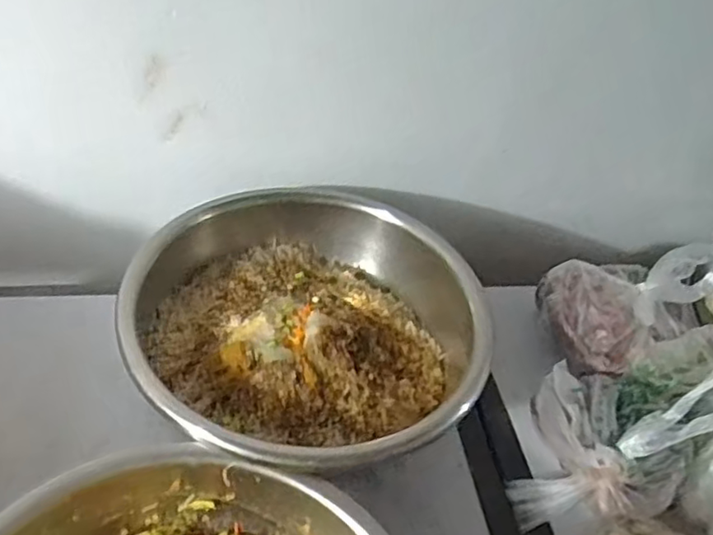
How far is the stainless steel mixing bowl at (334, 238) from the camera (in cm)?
71.1
